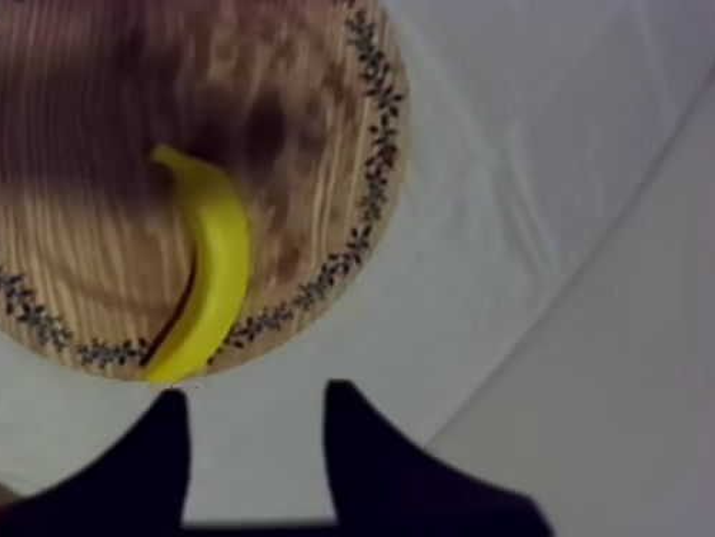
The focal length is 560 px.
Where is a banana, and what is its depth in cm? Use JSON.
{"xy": [206, 194], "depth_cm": 30.6}
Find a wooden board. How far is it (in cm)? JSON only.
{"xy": [259, 83], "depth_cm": 31.6}
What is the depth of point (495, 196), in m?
0.435
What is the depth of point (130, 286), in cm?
33.4
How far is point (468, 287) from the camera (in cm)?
46.5
